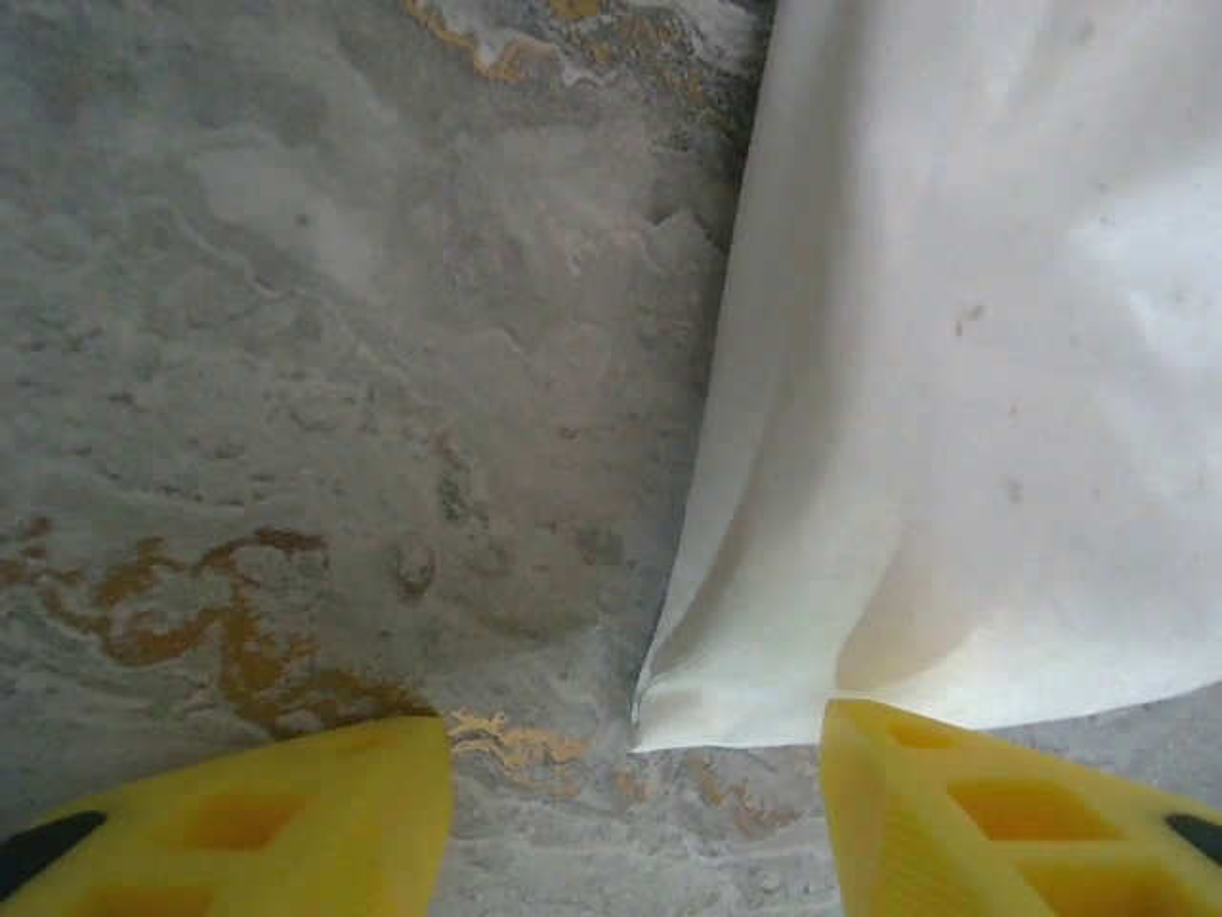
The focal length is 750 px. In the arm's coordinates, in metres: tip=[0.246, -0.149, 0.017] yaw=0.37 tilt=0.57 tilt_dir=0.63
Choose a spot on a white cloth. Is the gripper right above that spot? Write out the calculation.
White cloth: at (957, 497)
Spot straight below the gripper: (591, 699)
Error right in the image ≈ 0.059 m
Error up in the image ≈ 0.020 m
Image right, in the arm's axes = (cos(yaw), sin(yaw)) = (cos(0.37), sin(0.37)) = (0.932, 0.362)
Image up, in the arm's axes = (-sin(yaw), cos(yaw)) = (-0.362, 0.932)
Move = error right × image right + error up × image up = 0.059 × (0.932, 0.362) + 0.020 × (-0.362, 0.932) = (0.048, 0.040) m
Goal = tip + move = (0.246, -0.149) + (0.048, 0.040) = (0.294, -0.109) m
Distance to move = √(0.048² + 0.040²) = 0.062 m
Lined up (within 0.02 m)? 0.062 ≥ 0.02, so no
